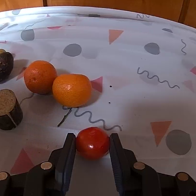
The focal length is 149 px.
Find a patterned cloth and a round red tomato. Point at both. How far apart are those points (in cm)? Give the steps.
Patterned cloth: pixel (144, 79), depth: about 19.8 cm
Round red tomato: pixel (93, 143), depth: about 10.9 cm
Difference in the image plane: about 9.4 cm
Depth difference = 19.8 - 10.9 = 8.9 cm
Distance = sqrt(difference in the image plane^2 + depth difference^2) = sqrt(9.4^2 + 8.9^2) = 12.9 cm
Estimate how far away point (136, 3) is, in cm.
32.2
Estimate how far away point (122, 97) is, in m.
0.175
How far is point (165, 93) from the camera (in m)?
0.181
